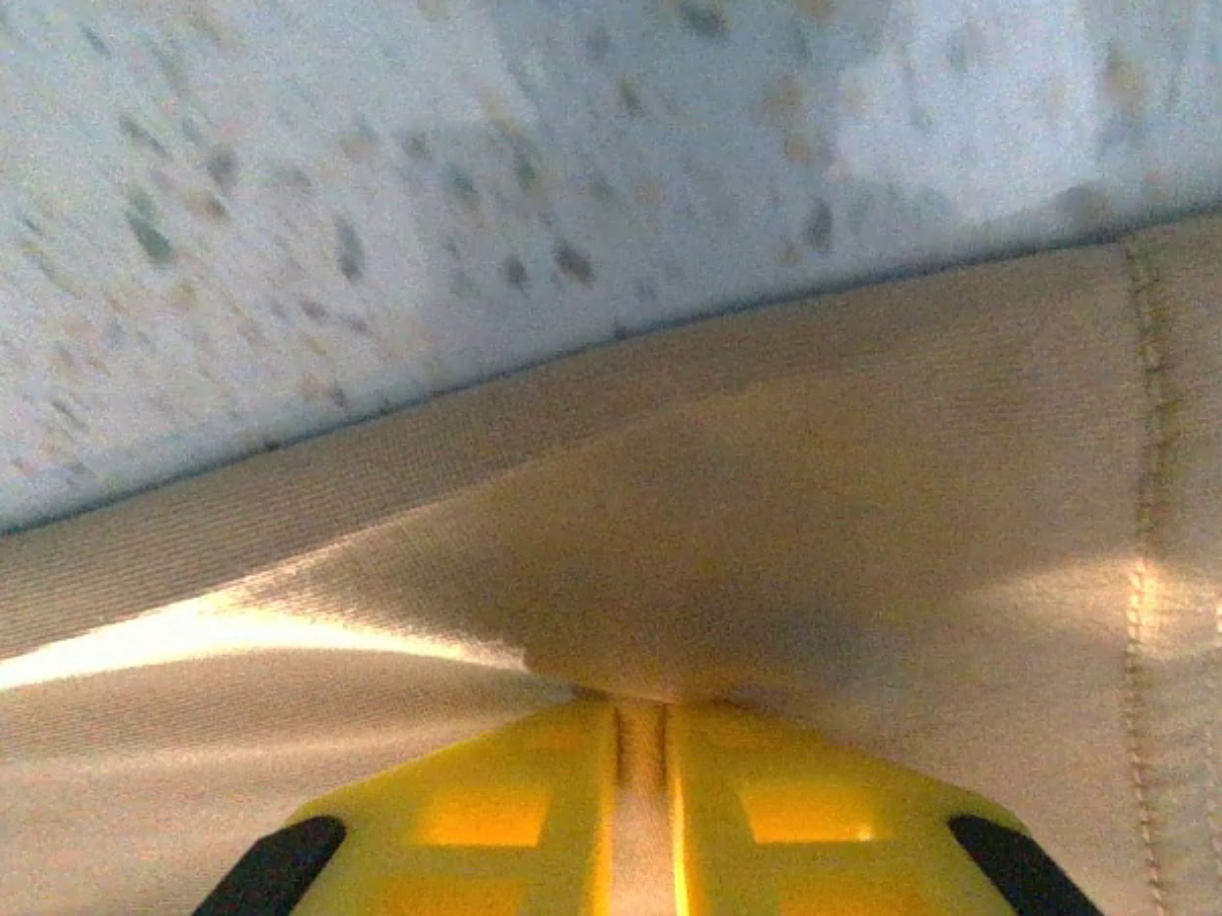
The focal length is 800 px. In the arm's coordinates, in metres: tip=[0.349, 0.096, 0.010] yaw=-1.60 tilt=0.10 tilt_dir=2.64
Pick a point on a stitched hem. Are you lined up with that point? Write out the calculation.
Stitched hem: at (1152, 450)
Spot straight below the gripper: (641, 732)
Offset right in the image ~ 0.044 m
Offset up in the image ~ 0.041 m
Image right, in the arm's axes = (cos(yaw), sin(yaw)) = (cos(-1.60), sin(-1.60)) = (-0.029, -1.000)
Image up, in the arm's axes = (-sin(yaw), cos(yaw)) = (1.000, -0.029)
Move = offset right * image right + offset up * image up = 0.044 * (-0.029, -1.000) + 0.041 * (1.000, -0.029) = (0.040, -0.045) m
New position = tip + move = (0.349, 0.096) + (0.040, -0.045) = (0.389, 0.051) m
Length of the move = sqrt(0.040**2 + (-0.045)**2) = 0.060 m
Lined up (within 0.02 m)? 0.060 >= 0.02, so no
